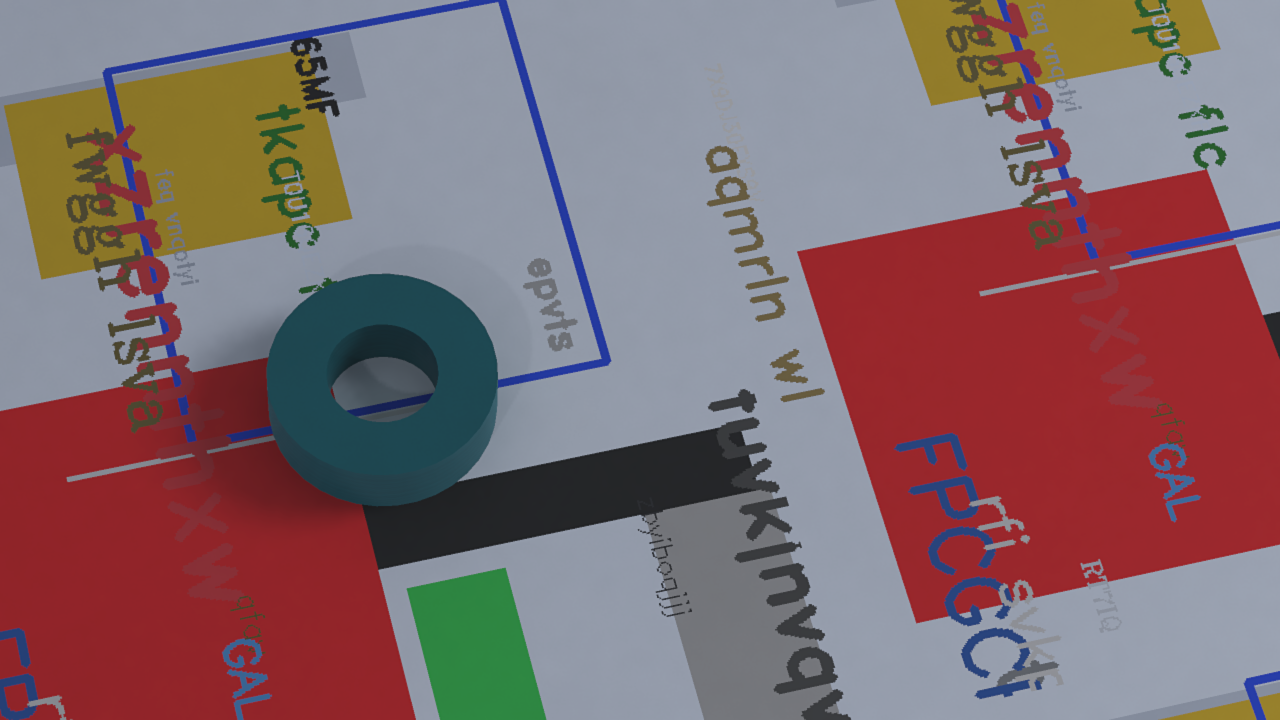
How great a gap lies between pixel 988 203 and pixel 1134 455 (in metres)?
0.093

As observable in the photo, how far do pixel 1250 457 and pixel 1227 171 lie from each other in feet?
0.322

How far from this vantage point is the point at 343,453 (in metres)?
1.138

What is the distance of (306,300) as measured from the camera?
1162mm

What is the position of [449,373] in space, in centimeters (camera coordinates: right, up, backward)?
(-5.4, -0.4, -115.2)

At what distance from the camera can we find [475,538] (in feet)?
3.767

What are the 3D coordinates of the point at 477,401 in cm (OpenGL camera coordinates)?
(-4.6, -1.2, -114.8)

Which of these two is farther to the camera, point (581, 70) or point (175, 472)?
point (581, 70)

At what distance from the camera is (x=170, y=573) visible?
1.138m

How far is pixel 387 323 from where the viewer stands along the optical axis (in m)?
1.160

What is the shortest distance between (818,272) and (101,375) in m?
0.213

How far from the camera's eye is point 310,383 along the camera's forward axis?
1.149 m

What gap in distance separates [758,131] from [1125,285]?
12.0 cm

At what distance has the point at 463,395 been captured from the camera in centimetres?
114.9

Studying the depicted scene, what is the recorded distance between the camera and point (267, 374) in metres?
1.150

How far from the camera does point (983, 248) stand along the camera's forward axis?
3.948 feet

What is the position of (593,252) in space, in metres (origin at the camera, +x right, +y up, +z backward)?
(-0.014, 0.032, -1.197)

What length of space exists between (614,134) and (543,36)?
0.041 m

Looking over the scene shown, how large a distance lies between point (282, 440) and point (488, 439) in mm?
59

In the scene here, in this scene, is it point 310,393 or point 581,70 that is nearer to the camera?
point 310,393
